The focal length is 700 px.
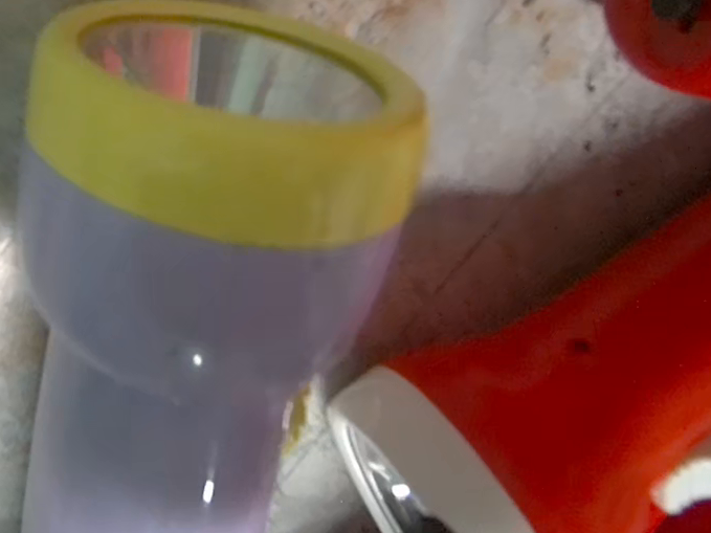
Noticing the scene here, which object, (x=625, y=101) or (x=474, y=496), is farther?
(x=625, y=101)

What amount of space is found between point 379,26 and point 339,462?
0.286ft

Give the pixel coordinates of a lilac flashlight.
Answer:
(172,372)

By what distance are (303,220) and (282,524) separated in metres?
0.111

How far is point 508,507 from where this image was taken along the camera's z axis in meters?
0.119

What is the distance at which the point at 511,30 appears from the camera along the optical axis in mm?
126

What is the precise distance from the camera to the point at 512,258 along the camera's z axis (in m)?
0.154

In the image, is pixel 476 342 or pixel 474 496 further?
pixel 476 342

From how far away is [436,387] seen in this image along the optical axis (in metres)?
0.129

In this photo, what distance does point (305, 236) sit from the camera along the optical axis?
6.8cm

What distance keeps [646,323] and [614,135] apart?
33 mm

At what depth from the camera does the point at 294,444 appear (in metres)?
0.152

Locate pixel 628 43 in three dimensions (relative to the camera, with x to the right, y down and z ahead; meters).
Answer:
(0.039, -0.033, 0.123)

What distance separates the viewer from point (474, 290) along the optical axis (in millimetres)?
154

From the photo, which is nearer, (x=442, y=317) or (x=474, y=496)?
(x=474, y=496)

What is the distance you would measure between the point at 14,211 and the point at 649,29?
0.320 feet

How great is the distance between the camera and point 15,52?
8.6 centimetres

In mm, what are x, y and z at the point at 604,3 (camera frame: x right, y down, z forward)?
(37, -40, 126)
